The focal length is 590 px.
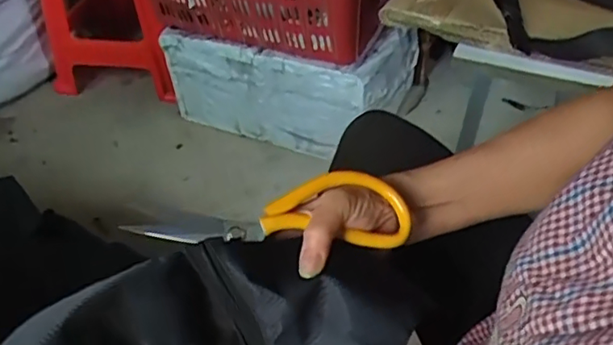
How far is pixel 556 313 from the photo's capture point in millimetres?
250

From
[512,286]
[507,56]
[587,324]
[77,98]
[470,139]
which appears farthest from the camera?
[77,98]

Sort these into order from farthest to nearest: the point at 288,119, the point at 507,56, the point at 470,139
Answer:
the point at 288,119, the point at 470,139, the point at 507,56

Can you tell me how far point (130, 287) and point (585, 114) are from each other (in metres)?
0.356

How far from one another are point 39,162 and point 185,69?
37.7 cm

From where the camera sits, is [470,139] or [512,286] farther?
[470,139]

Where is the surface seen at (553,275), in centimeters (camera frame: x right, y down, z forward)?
(11.6, 4.8, 27.6)

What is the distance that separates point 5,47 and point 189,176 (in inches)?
19.21

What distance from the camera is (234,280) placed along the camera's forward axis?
1.224 ft

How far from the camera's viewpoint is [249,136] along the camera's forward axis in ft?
4.346

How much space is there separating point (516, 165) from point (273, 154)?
2.667ft

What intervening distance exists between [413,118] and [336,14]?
0.383 meters

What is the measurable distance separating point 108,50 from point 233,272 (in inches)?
41.93

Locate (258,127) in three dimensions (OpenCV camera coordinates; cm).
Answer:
(-10.6, -9.9, 129.6)

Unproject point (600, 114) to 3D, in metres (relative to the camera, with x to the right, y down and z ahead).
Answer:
(0.225, -0.045, 0.448)

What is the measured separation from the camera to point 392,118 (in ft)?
2.128

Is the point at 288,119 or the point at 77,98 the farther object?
the point at 77,98

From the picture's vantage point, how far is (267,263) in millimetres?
380

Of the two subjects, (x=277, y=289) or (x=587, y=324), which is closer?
(x=587, y=324)

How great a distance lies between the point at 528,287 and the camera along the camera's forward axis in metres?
0.282

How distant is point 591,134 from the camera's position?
44.8 cm

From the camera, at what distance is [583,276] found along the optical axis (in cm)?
26.0

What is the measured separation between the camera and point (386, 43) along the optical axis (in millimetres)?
1129
